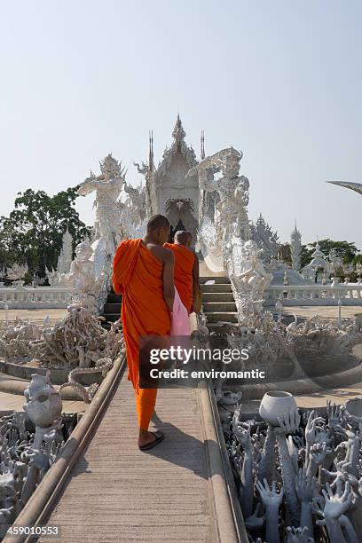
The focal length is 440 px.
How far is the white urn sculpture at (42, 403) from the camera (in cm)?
311.7
